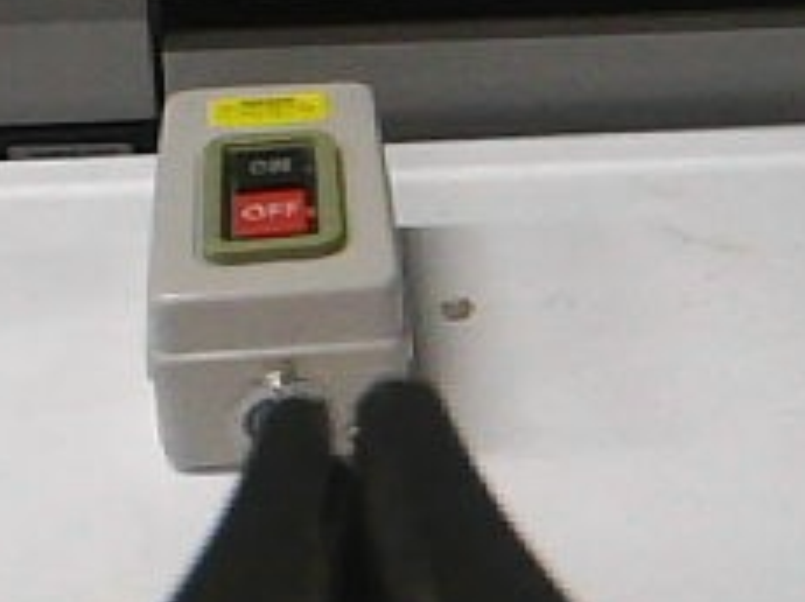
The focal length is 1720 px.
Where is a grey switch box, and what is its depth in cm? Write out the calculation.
Position in the image: (271, 299)
Endpoints: (150, 286), (397, 258)
Size in the image = √((397 - 150)² + (286 - 258)²) = 249 px
Actual size ≈ 5.5 cm
Distance from the camera = focal length · actual size / size in the image = 1720 · 5.5 / 249 = 38.0 cm
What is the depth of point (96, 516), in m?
0.387
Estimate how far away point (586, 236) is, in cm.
48.6
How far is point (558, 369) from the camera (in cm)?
43.1
